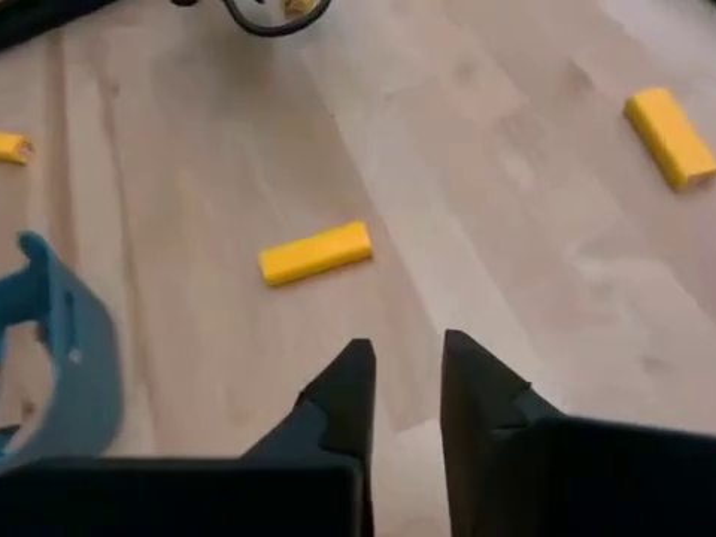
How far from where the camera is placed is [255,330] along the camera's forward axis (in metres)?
0.32

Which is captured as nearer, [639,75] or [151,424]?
[151,424]

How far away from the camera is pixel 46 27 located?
538mm

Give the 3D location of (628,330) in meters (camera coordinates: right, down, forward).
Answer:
(0.154, 0.035, 0.282)

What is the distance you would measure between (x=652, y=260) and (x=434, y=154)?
15.8cm

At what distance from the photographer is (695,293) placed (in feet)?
0.94

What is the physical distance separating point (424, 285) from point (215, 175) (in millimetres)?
197

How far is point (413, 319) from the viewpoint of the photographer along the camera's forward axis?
0.31 metres

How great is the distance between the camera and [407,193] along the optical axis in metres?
0.35

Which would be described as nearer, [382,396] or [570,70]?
[382,396]

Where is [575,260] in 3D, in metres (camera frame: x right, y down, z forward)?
(0.134, -0.005, 0.307)

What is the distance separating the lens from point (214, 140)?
409mm

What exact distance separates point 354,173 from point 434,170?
6.0cm

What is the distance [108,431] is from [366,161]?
0.26 m

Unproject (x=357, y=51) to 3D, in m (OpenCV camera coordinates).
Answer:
(-0.001, -0.193, 0.429)

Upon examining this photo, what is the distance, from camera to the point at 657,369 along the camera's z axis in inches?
10.65

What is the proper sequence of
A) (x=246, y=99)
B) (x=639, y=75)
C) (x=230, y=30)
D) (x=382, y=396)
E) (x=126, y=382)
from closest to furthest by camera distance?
1. (x=382, y=396)
2. (x=126, y=382)
3. (x=639, y=75)
4. (x=246, y=99)
5. (x=230, y=30)

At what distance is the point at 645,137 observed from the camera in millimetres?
333

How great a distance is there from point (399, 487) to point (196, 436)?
0.13 metres

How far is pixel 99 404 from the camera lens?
0.28m

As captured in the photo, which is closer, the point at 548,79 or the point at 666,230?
the point at 666,230

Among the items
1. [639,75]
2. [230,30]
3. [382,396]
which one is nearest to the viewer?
[382,396]

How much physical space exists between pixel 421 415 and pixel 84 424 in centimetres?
19.5
